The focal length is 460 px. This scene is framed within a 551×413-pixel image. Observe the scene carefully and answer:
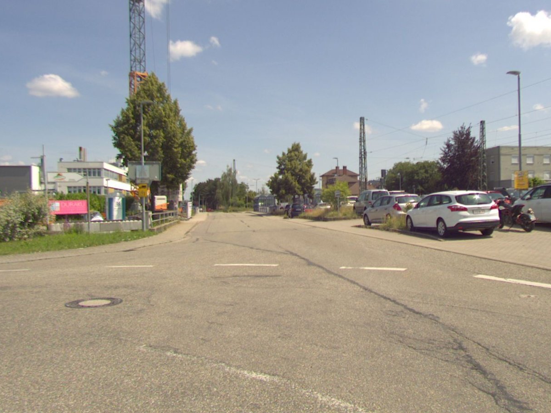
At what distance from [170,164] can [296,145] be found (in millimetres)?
29430

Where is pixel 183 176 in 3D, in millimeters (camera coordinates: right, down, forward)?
(-7150, -2314, 36392)

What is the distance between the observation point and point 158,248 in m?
18.0

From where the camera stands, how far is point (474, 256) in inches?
404

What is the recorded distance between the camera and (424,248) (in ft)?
41.8

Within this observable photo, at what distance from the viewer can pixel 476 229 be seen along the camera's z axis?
1348cm

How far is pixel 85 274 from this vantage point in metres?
10.4

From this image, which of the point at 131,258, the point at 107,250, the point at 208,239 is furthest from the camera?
the point at 208,239

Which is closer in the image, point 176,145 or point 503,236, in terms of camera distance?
point 503,236

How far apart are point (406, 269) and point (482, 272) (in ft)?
4.92

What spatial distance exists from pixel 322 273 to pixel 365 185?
43651 mm

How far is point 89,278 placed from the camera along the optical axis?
31.9 feet

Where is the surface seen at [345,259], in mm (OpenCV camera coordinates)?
(1789, 1304, 11494)

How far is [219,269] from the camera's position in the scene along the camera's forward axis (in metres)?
10.5

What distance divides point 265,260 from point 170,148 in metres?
25.0

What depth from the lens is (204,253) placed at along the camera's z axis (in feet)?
47.5

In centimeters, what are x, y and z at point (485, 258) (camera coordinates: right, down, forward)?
(472, 113, 987)

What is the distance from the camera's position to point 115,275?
32.9ft

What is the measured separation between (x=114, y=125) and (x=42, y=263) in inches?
959

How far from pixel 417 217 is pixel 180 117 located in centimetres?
2577

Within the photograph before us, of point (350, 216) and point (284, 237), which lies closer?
point (284, 237)

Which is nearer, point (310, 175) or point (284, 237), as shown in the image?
point (284, 237)

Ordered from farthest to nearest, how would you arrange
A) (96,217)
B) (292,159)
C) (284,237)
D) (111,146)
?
(292,159)
(96,217)
(111,146)
(284,237)
